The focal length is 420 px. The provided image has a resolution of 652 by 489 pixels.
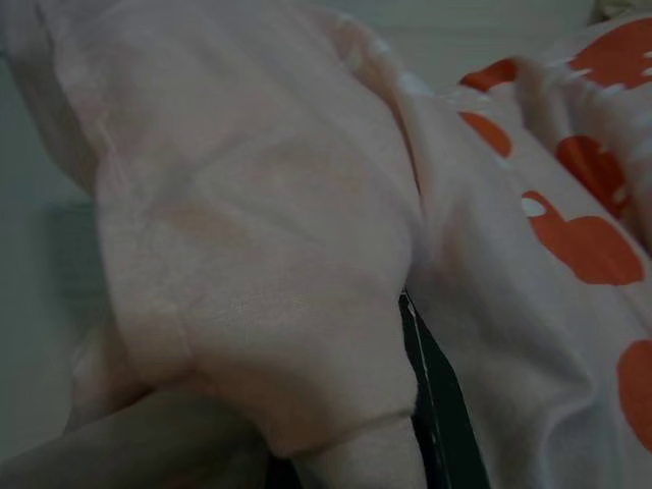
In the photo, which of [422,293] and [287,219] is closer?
[287,219]

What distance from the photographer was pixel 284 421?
58 millimetres

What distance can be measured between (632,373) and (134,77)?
13.4 centimetres

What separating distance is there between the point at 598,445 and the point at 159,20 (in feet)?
0.427

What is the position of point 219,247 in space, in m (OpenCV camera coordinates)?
(-0.016, 0.000, 0.063)

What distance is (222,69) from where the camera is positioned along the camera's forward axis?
8.8cm

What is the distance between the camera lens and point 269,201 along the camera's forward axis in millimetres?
69

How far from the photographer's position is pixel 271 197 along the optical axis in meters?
0.070

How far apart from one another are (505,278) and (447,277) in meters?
0.012

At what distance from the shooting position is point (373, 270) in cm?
7.0

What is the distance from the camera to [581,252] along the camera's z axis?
5.10 inches

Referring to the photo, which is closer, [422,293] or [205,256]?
[205,256]

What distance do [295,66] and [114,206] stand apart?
61 millimetres

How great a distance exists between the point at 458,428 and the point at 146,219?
0.191 ft

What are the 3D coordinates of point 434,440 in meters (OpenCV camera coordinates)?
(0.016, 0.029, 0.062)

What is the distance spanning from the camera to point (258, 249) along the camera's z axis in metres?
0.064

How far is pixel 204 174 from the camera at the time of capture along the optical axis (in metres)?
0.069

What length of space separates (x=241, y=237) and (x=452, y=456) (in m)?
0.045

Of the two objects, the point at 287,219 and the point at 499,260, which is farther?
the point at 499,260

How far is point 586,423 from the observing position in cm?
8.2

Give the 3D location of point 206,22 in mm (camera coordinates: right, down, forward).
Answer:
(-28, -53, 98)
